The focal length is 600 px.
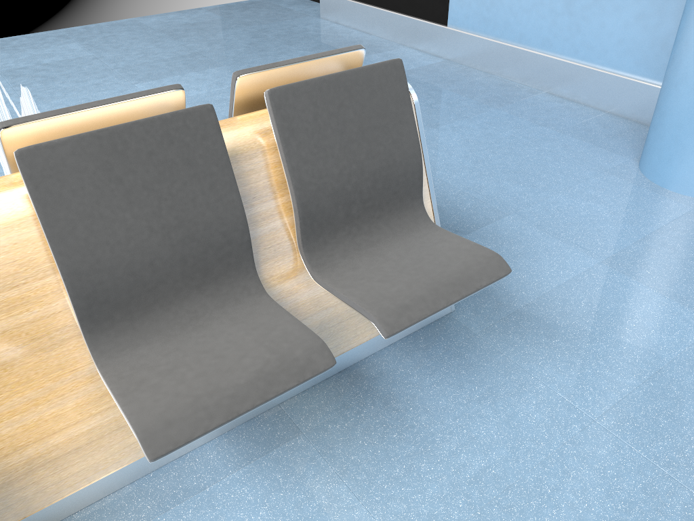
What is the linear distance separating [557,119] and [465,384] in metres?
2.45

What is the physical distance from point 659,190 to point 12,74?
4.62 m

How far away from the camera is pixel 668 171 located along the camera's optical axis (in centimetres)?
300

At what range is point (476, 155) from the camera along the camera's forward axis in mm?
3380

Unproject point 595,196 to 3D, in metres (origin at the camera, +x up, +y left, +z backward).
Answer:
(0.32, -1.23, -2.98)

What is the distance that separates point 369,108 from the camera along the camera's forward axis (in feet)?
6.05

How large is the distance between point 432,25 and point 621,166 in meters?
2.29

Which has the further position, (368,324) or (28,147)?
(368,324)

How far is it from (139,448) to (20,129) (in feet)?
2.95

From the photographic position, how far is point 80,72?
4713 mm

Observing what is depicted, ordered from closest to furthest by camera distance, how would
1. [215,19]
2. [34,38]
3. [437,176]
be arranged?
1. [437,176]
2. [34,38]
3. [215,19]

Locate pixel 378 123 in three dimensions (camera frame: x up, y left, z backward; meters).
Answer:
(0.42, -0.10, -1.87)

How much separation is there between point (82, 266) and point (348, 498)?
0.91 meters

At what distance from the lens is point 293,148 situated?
1719 mm

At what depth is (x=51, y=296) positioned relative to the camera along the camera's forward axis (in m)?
1.49

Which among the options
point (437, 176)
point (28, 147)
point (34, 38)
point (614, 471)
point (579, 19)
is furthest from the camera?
point (34, 38)

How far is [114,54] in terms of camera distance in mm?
5101

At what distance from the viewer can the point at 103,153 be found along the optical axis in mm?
1446

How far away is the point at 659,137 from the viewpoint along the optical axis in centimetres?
300

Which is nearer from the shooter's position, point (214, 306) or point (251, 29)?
point (214, 306)

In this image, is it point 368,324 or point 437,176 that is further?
point 437,176

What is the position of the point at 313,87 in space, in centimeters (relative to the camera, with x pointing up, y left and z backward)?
(50, 10, -173)

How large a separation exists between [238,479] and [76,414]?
1.53 ft
